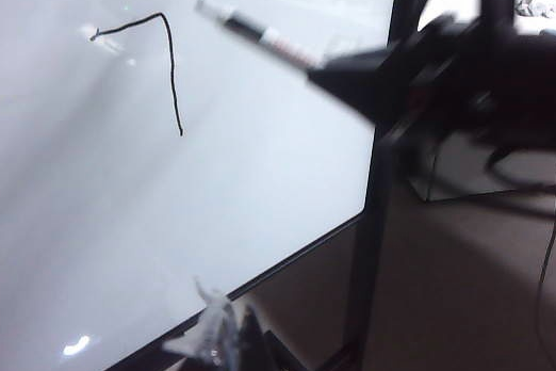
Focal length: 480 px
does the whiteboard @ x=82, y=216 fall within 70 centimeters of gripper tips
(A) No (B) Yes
B
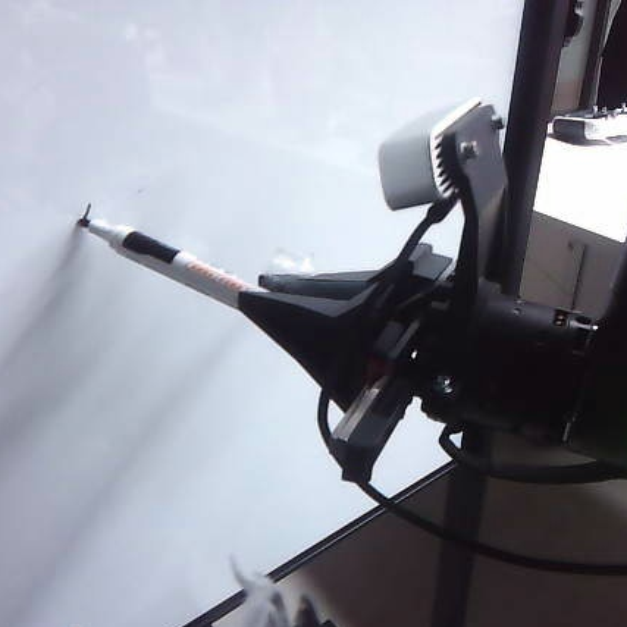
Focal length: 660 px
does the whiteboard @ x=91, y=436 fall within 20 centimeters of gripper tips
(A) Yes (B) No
B
